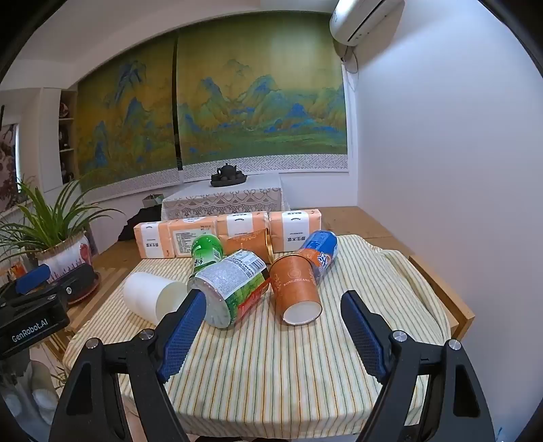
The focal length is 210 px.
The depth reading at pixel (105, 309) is 0.284 m.
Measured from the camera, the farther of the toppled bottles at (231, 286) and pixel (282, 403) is the toppled bottles at (231, 286).
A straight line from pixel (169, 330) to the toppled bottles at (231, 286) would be 0.176 m long.
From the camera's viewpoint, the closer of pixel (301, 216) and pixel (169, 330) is pixel (169, 330).
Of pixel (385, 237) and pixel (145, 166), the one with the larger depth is pixel (145, 166).
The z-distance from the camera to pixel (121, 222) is 1.893 m.
